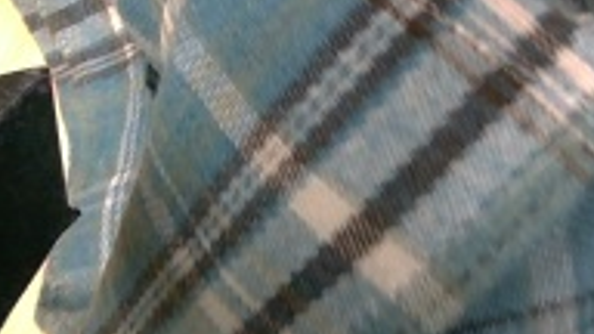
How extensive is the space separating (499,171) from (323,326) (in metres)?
0.027

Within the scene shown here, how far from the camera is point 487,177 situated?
2.73 inches

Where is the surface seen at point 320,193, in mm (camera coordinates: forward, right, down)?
(74, 3, 3)

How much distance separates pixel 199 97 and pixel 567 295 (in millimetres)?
50

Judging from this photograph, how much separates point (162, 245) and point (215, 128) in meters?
0.021

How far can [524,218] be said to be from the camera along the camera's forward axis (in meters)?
0.070

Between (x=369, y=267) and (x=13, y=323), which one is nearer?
(x=369, y=267)

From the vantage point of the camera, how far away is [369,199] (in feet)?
0.238

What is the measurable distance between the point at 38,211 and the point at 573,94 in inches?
2.84

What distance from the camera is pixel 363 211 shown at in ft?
0.239

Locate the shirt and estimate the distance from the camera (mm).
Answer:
[344,35], 68 mm

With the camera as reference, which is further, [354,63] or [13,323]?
[13,323]

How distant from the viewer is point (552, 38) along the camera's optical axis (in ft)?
0.214

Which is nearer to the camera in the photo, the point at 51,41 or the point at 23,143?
the point at 23,143

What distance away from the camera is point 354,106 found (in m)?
0.070

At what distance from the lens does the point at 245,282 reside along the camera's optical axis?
0.082 meters

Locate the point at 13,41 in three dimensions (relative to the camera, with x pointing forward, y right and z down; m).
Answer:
(0.200, -0.085, -0.038)

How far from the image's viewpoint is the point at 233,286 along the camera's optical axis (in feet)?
0.273
